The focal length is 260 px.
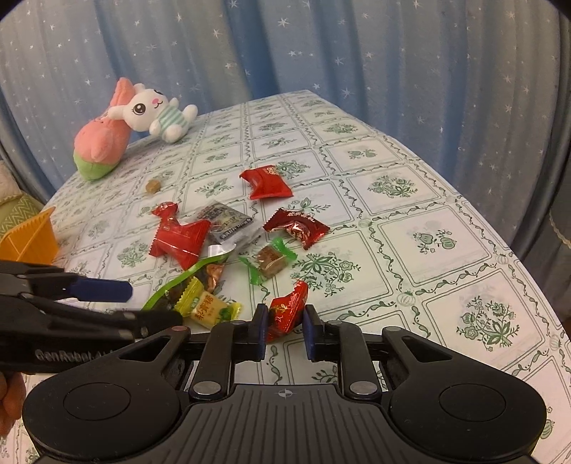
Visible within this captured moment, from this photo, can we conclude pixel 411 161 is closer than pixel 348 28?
Yes

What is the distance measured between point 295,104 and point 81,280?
55.5 cm

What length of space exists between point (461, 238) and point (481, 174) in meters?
0.967

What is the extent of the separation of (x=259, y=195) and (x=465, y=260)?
0.708ft

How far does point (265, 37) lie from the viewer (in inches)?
23.81

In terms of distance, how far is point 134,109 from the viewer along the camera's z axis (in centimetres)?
45.2

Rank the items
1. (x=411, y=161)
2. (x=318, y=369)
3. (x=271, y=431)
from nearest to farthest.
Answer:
1. (x=271, y=431)
2. (x=318, y=369)
3. (x=411, y=161)

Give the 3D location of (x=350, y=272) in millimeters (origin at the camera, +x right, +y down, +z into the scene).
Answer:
(52, 20, 207)

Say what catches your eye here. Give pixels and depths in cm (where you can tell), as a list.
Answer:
- pink plush (100, 142): 42.3 cm
- plush rabbit (153, 110): 47.7 cm
- orange basket (32, 235)
- brown sweet (153, 186): 36.8 cm
- patterned tablecloth (428, 232): 21.7 cm
- small red candy (287, 310): 14.0 cm

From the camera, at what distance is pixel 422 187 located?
0.263 m

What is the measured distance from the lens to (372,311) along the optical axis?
178mm

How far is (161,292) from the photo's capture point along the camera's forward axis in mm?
177

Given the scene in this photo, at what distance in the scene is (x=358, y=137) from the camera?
37.0 cm

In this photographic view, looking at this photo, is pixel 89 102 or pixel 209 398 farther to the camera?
pixel 89 102

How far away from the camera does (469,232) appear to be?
0.673ft

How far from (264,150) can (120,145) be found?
14.48 inches

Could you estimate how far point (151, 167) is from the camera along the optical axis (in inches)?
17.66

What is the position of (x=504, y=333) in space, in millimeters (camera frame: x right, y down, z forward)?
(157, 61, 135)
